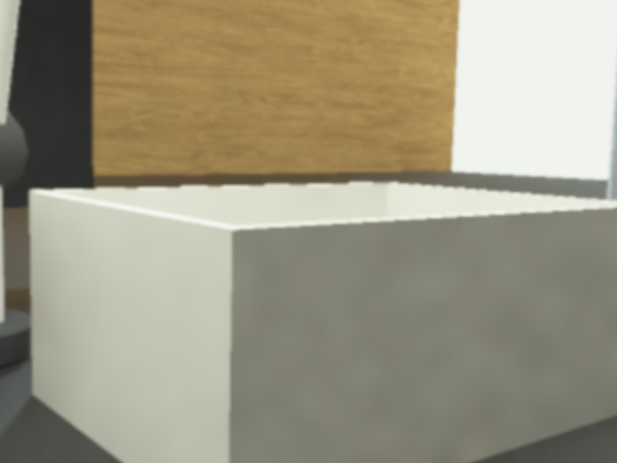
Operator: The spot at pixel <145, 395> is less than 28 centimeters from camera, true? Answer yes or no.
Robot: no
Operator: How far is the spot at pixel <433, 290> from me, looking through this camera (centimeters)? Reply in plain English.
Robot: The spot at pixel <433, 290> sits 51.7 centimeters from the camera.
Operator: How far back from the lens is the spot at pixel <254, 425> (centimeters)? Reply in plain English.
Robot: Looking through the camera, the spot at pixel <254, 425> is about 43.9 centimeters away.
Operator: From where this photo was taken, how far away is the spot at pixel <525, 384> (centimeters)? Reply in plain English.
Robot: The picture puts the spot at pixel <525, 384> at a depth of 58.7 centimeters.
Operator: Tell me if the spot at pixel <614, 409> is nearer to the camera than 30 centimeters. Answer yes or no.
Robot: no
